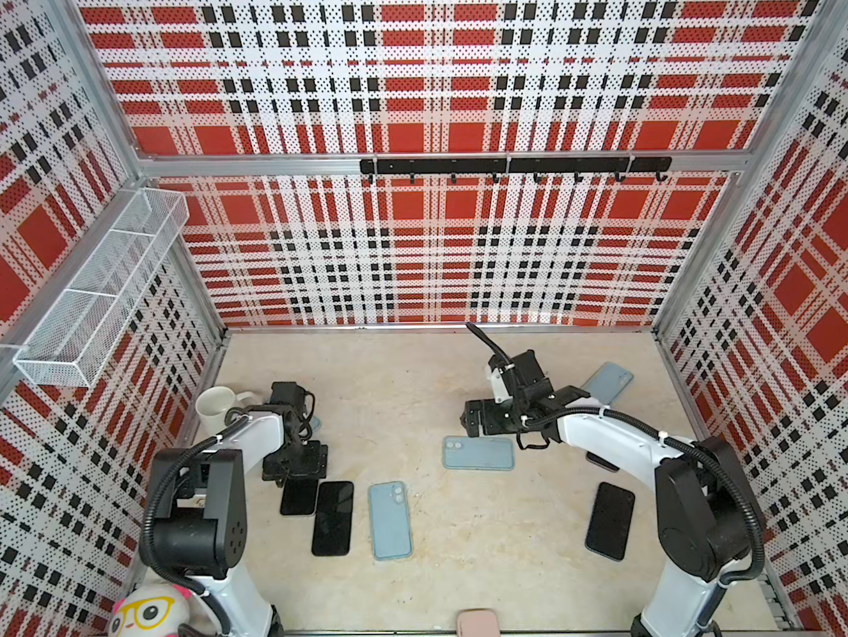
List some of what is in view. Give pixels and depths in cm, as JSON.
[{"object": "white wire basket", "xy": [67, 346], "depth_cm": 69.5}, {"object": "black phone", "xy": [603, 530], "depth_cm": 90.4}, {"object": "black hook rail", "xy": [617, 166], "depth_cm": 89.9}]
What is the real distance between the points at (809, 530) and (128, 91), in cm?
141.0
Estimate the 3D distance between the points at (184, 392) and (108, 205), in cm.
44.5
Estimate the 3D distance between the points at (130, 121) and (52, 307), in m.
0.410
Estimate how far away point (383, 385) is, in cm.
112.2
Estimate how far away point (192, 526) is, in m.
0.490
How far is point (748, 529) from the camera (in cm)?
44.0
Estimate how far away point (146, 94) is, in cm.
83.0
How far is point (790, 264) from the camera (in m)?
0.843
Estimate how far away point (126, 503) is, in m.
0.892
